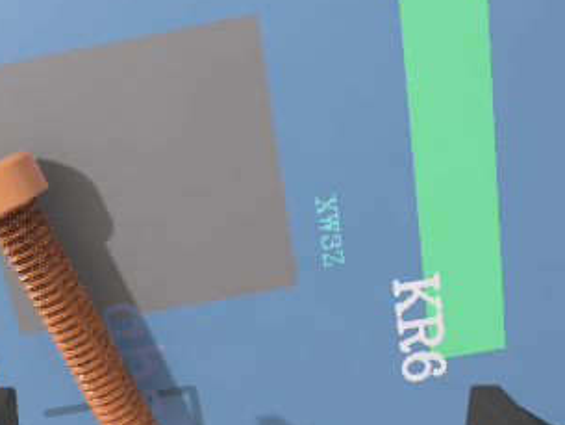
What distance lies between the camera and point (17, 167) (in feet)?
0.515

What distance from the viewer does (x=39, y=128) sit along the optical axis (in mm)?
175

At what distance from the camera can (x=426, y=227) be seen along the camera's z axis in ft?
0.653

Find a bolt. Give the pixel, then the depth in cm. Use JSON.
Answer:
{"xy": [60, 299], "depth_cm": 17.0}

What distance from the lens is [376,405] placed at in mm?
212

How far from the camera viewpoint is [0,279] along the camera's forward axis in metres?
0.183

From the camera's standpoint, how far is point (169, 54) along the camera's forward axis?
0.576 ft

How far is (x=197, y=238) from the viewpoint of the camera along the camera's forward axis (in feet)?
0.621
